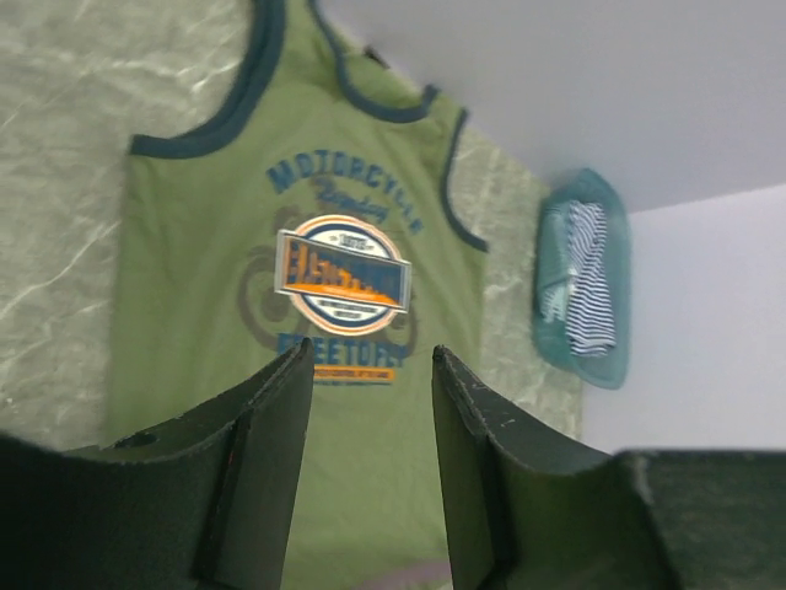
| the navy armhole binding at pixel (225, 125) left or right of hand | left |
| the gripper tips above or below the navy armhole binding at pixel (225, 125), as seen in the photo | below |
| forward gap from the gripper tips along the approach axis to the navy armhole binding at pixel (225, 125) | 32.1 cm |
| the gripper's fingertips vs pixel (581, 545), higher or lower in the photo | higher |
